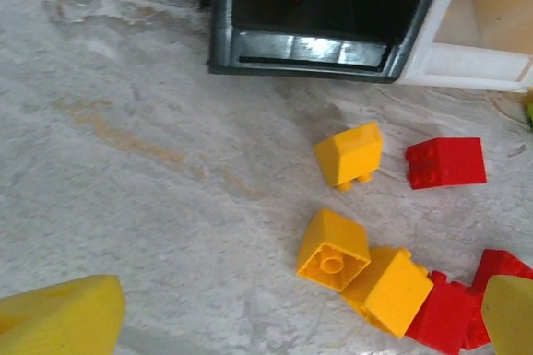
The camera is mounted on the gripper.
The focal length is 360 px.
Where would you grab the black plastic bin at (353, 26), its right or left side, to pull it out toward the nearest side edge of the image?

right

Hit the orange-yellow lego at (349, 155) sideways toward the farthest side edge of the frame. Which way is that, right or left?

left

